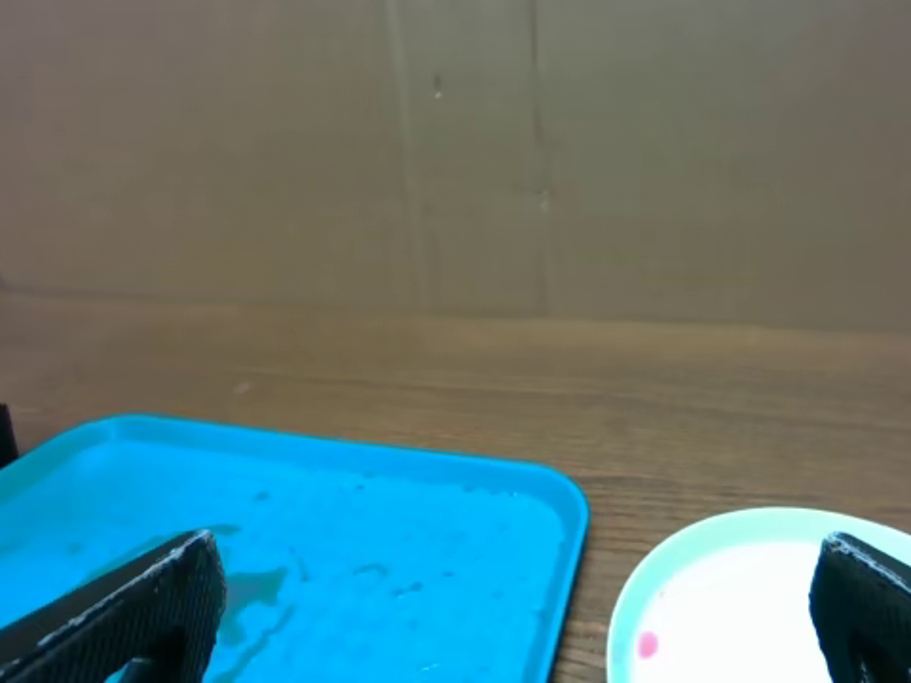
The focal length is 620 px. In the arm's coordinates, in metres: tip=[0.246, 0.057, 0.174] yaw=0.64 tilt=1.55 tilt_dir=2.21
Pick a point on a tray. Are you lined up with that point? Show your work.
Tray: at (293, 513)
Spot straight below the gripper: below the image
Gap right in the image ~ -0.155 m
Gap up in the image ~ 0.235 m
Image right, in the arm's axes = (cos(yaw), sin(yaw)) = (cos(0.64), sin(0.64)) = (0.802, 0.597)
Image up, in the arm's axes = (-sin(yaw), cos(yaw)) = (-0.597, 0.802)
Move = gap right * image right + gap up * image up = -0.155 * (0.802, 0.597) + 0.235 * (-0.597, 0.802) = (-0.265, 0.096) m
New position = tip + move = (0.246, 0.057) + (-0.265, 0.096) = (-0.019, 0.153) m
Distance to move = sqrt((-0.265)**2 + 0.096**2) = 0.282 m
Lined up (within 0.02 m)? 0.282 >= 0.02, so no
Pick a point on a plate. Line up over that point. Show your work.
Plate: at (748, 608)
Spot straight below the gripper: below the image
Gap right in the image ~ 0.103 m
Gap up in the image ~ 0.143 m
Image right, in the arm's axes = (cos(yaw), sin(yaw)) = (cos(0.64), sin(0.64)) = (0.802, 0.597)
Image up, in the arm's axes = (-sin(yaw), cos(yaw)) = (-0.597, 0.802)
Move = gap right * image right + gap up * image up = 0.103 * (0.802, 0.597) + 0.143 * (-0.597, 0.802) = (-0.003, 0.176) m
New position = tip + move = (0.246, 0.057) + (-0.003, 0.176) = (0.243, 0.233) m
Distance to move = sqrt((-0.003)**2 + 0.176**2) = 0.176 m
Already lined up (within 0.02 m)? 0.176 >= 0.02, so no
